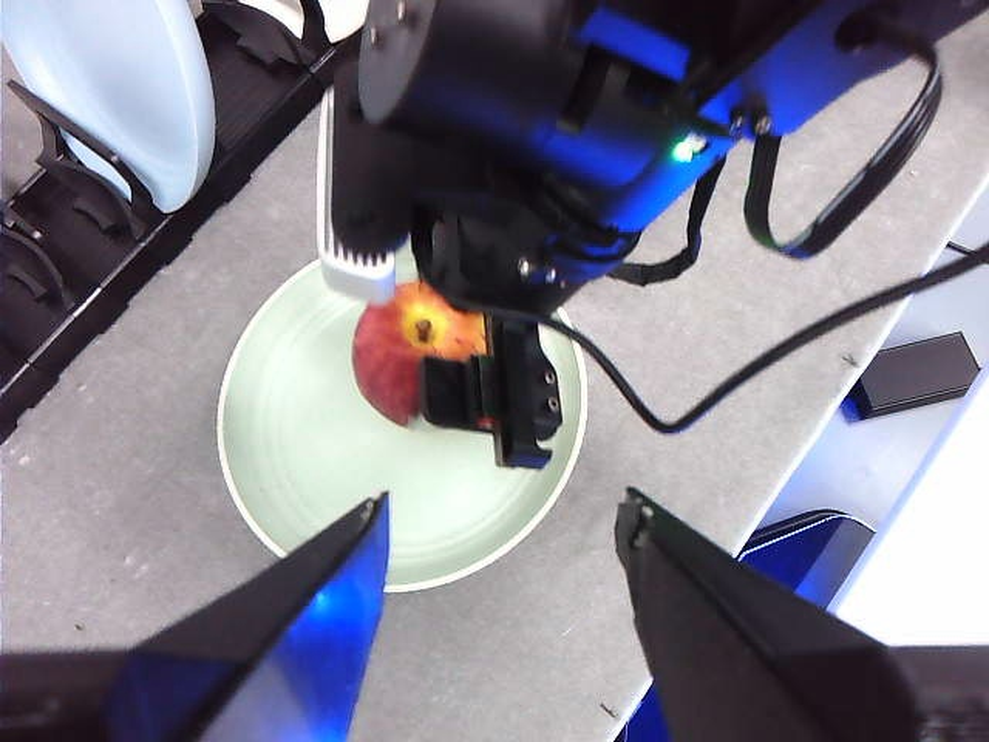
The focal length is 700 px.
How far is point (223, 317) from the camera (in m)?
0.434
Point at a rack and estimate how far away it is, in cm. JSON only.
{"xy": [91, 263], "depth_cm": 43.9}
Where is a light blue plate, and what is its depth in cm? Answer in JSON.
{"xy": [130, 85], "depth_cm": 42.1}
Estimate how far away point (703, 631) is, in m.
0.092
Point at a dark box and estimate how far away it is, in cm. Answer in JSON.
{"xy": [915, 376], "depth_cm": 106.9}
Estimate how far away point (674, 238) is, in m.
0.412
